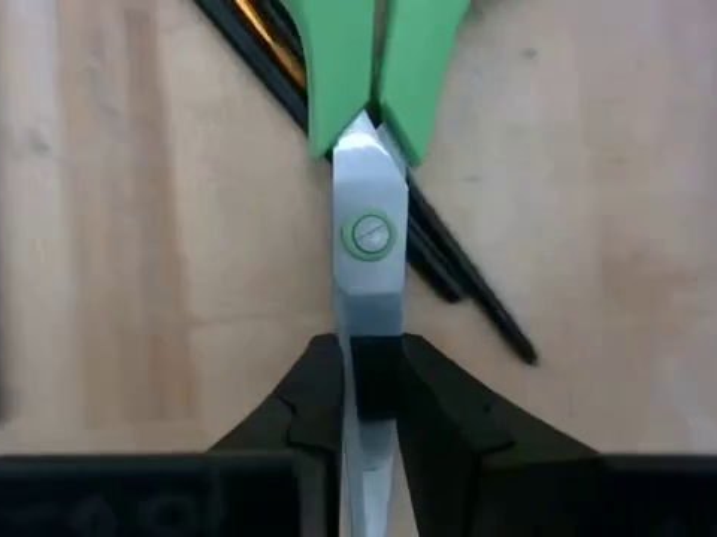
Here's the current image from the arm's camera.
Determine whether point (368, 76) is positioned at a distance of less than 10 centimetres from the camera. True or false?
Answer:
True
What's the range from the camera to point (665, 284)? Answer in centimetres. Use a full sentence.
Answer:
Point (665, 284) is at a depth of 11.9 centimetres.
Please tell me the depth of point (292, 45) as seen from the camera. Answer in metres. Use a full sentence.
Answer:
Relative to the camera, point (292, 45) sits at a depth of 0.109 metres.
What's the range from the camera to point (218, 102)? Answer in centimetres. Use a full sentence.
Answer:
Measured from the camera, point (218, 102) is 10.8 centimetres away.
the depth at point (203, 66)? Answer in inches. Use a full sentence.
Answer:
Relative to the camera, point (203, 66) sits at a depth of 4.3 inches.
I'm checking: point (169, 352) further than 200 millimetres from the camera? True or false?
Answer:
False
